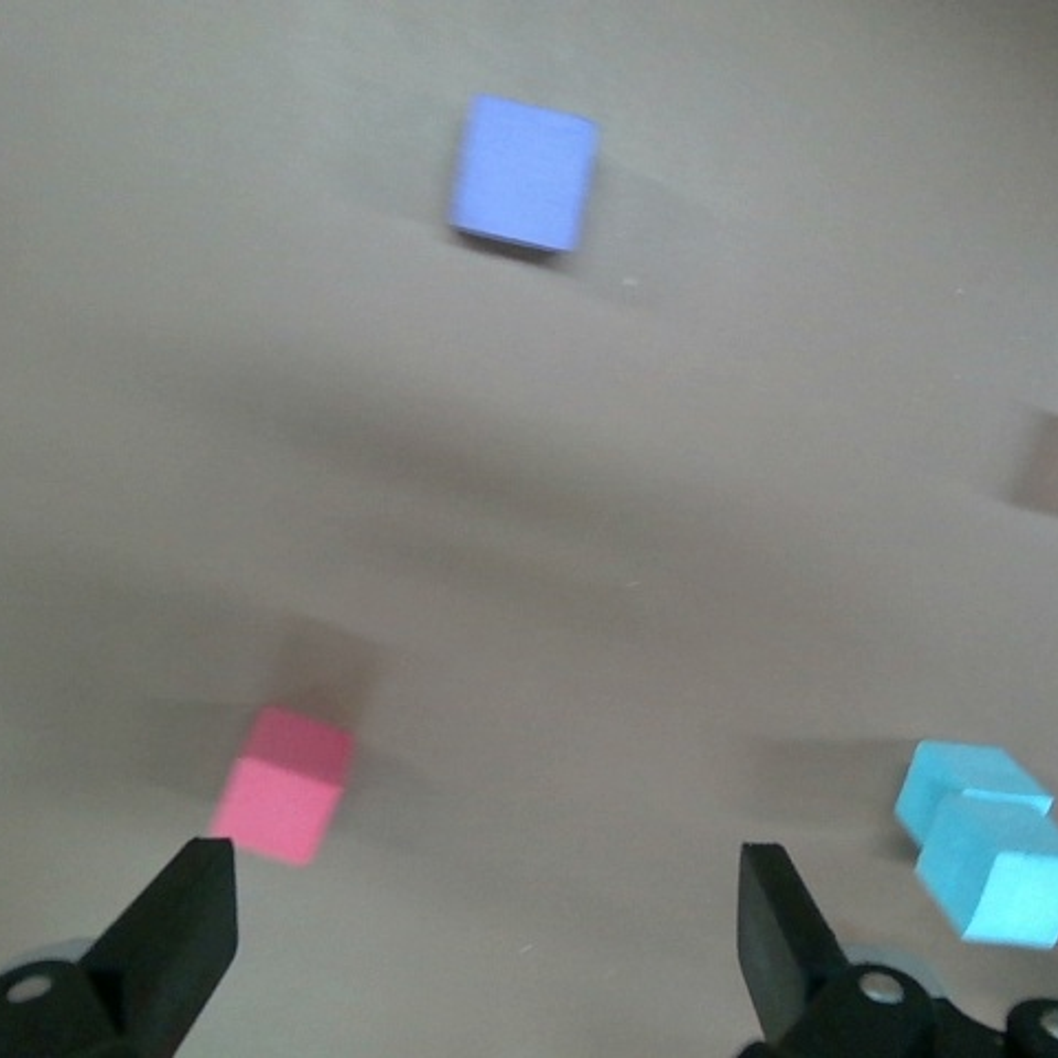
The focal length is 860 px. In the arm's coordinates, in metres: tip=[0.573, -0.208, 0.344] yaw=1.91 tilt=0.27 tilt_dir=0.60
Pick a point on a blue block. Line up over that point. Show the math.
Blue block: pixel (525, 155)
Spot straight below the gripper: (483, 441)
Offset right in the image ≈ 0.025 m
Offset up in the image ≈ 0.148 m
Image right, in the arm's axes = (cos(yaw), sin(yaw)) = (cos(1.91), sin(1.91)) = (-0.333, 0.943)
Image up, in the arm's axes = (-sin(yaw), cos(yaw)) = (-0.943, -0.333)
Move = offset right × image right + offset up × image up = 0.025 × (-0.333, 0.943) + 0.148 × (-0.943, -0.333) = (-0.148, -0.026) m
New position = tip + move = (0.573, -0.208) + (-0.148, -0.026) = (0.425, -0.234) m
Distance to move = √((-0.148)² + (-0.026)²) = 0.150 m
Lined up already (within 0.02 m)? 0.150 ≥ 0.02, so no
